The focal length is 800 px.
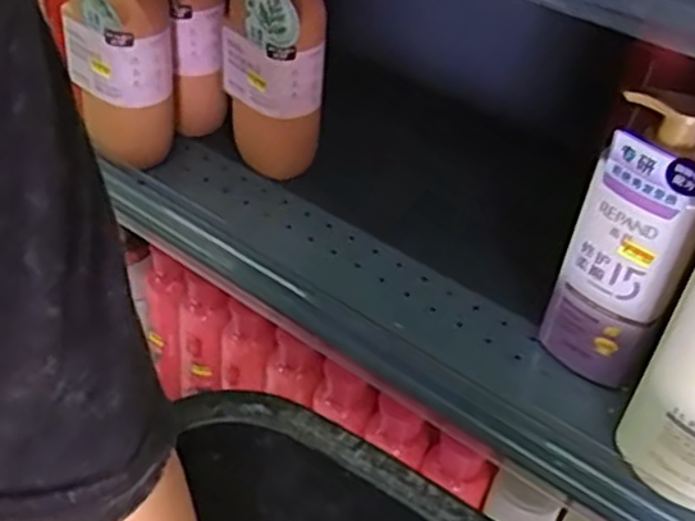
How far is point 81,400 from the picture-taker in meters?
0.252

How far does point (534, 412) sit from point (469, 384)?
50 millimetres

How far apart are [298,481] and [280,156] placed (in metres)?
0.370

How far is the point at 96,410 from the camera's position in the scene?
253 millimetres

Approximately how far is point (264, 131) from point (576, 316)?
31.9 cm

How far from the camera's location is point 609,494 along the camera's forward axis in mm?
543

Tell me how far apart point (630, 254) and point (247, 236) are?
0.322 metres

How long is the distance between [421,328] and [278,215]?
0.560 feet

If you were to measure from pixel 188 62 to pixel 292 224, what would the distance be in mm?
177

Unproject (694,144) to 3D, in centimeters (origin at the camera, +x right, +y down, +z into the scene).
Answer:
(21.0, -7.1, 48.5)

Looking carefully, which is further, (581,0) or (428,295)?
(428,295)

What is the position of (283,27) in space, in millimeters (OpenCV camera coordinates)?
(-50, -183, 624)

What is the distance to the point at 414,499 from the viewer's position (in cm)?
40.0

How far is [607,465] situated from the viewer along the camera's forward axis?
1.779ft

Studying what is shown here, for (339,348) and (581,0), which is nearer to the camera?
(581,0)

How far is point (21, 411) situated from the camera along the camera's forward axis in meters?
0.239

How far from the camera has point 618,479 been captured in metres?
0.540

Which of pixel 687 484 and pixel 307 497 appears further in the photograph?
pixel 687 484

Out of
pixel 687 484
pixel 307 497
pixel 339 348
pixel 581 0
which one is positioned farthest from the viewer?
pixel 339 348

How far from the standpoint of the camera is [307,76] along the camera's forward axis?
670 millimetres

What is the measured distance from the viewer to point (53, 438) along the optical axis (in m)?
0.256

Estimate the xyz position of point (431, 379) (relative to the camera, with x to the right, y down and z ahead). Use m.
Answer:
(0.063, 0.089, 0.605)

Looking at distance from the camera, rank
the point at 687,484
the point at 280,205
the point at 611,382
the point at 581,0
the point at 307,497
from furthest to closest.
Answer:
the point at 280,205 → the point at 611,382 → the point at 687,484 → the point at 307,497 → the point at 581,0
